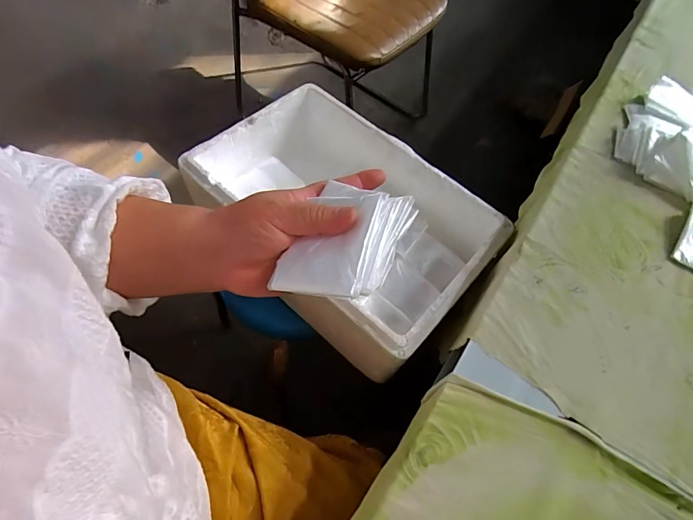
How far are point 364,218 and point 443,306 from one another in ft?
0.75

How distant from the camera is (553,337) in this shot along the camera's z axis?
400 millimetres

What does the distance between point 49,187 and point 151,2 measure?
1769 mm

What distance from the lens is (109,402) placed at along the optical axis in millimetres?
213

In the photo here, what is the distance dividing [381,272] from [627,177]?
439 mm

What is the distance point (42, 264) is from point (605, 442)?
44.7cm

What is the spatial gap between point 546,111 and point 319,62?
37.33 inches

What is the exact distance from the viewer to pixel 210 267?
1.001 ft

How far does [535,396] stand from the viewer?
0.37 m

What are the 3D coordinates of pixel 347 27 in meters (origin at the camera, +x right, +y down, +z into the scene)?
(0.003, -0.576, 0.968)

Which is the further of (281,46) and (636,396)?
(281,46)

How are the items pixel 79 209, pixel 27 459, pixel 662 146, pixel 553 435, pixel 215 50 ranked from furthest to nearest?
pixel 215 50 → pixel 662 146 → pixel 553 435 → pixel 79 209 → pixel 27 459

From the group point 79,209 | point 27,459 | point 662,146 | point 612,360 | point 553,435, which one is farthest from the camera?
point 662,146

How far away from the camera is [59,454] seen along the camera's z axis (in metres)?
0.18

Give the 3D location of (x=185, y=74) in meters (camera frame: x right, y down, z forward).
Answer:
(-0.632, -0.728, 1.534)

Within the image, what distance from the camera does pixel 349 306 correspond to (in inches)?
17.69

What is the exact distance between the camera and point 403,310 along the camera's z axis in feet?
1.89

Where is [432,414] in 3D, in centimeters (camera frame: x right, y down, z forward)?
(7.9, 14.1, 35.7)

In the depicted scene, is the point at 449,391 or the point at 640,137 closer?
the point at 449,391

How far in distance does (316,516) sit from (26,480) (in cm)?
30.9

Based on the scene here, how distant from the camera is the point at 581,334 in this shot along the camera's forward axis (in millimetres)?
402

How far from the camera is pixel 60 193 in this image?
0.991 feet

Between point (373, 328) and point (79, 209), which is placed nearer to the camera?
point (79, 209)
